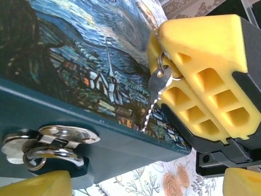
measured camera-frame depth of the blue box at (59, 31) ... 7.6 centimetres
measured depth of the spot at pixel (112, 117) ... 7.9 centimetres
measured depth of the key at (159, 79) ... 10.3 centimetres
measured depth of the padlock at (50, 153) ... 7.5 centimetres
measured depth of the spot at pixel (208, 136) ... 11.4 centimetres
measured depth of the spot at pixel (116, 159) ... 11.2 centimetres
